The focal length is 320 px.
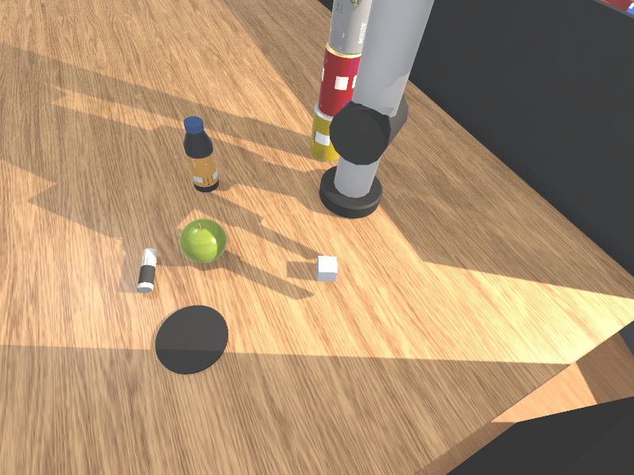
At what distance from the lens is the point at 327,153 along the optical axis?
704 millimetres

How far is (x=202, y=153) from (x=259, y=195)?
13.4 cm

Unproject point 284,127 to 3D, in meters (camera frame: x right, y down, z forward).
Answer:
(-0.077, -0.267, 0.784)

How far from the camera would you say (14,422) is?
0.385 m

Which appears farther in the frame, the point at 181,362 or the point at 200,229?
the point at 200,229

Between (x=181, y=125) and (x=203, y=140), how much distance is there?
0.802ft

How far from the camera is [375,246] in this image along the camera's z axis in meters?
0.601

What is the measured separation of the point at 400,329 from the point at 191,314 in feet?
1.050

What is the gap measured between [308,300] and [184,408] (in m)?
0.222

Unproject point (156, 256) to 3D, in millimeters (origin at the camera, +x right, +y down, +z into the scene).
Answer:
(-259, 31, 524)

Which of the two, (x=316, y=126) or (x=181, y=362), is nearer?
(x=181, y=362)

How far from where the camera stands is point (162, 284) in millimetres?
509

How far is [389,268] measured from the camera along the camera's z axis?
1.889 ft

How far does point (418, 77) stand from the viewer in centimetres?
96.1

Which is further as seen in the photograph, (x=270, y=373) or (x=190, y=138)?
(x=190, y=138)

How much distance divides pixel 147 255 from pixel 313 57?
81.3 cm

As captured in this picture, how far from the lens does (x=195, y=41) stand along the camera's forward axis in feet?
3.226

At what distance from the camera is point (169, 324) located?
18.46 inches

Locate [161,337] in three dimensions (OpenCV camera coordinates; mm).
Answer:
(-219, 141, 457)

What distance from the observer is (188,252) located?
0.499 m

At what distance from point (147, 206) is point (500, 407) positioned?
0.658m

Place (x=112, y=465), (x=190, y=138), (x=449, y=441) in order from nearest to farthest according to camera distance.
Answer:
(x=112, y=465) < (x=449, y=441) < (x=190, y=138)

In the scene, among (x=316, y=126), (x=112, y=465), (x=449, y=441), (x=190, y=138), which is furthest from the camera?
(x=316, y=126)
